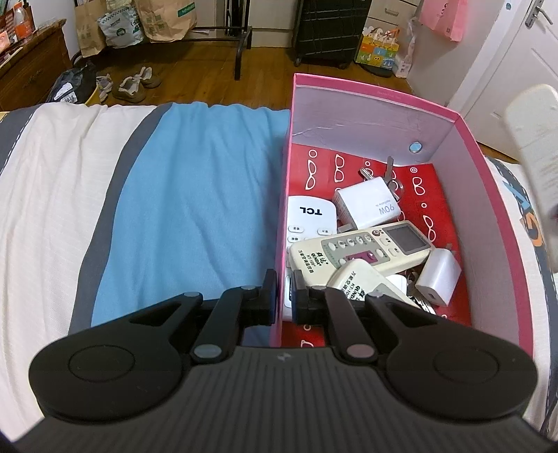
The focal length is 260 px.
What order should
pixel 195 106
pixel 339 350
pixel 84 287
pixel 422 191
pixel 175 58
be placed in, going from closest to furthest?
pixel 339 350 < pixel 84 287 < pixel 422 191 < pixel 195 106 < pixel 175 58

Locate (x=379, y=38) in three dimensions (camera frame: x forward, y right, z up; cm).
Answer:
(123.6, 60.7, 110.0)

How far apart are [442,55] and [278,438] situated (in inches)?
64.20

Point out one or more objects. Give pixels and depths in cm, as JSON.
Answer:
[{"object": "small white plug", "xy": [438, 275], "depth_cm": 20.6}, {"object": "white TCL remote", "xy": [310, 218], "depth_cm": 25.5}, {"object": "red patterned floor", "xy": [437, 197], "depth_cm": 28.1}]

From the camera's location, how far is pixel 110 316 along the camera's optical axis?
20.2 cm

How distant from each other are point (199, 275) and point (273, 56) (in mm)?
1439

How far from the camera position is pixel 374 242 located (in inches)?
8.81

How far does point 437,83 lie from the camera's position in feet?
3.693

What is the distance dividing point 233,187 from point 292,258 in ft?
0.399

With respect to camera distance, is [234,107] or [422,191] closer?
[422,191]

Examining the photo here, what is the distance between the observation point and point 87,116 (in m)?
0.332

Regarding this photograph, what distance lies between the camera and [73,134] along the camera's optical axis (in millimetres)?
306

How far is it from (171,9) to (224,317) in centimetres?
133.8

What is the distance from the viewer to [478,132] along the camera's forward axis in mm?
1152

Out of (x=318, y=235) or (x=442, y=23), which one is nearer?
(x=318, y=235)

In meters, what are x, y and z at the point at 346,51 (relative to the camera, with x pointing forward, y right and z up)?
(1.217, 0.371, 0.939)

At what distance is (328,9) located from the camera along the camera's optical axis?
978 millimetres

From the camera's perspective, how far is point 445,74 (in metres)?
1.042
